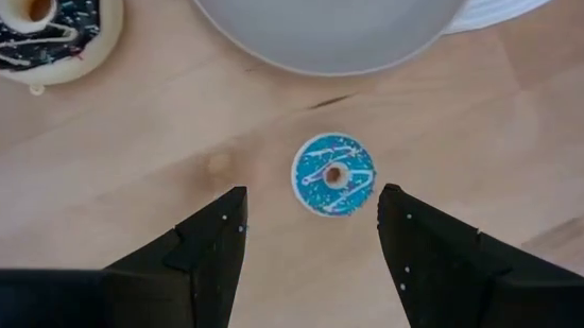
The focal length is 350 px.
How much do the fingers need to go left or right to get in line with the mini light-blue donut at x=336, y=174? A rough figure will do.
Roughly 0.03 meters right for the mini light-blue donut at x=336, y=174.
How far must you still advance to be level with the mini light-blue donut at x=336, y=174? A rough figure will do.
0.09 meters along the approach axis.
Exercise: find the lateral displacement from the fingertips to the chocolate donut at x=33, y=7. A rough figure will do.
Maybe 0.14 meters left.
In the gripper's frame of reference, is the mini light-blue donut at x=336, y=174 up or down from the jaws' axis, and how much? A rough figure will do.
The up/down offset of the mini light-blue donut at x=336, y=174 from the tool axis, in the gripper's own frame, is 0.03 meters down.
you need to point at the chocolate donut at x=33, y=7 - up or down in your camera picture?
The gripper should go up.
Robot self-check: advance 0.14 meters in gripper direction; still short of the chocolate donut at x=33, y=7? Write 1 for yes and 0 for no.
0
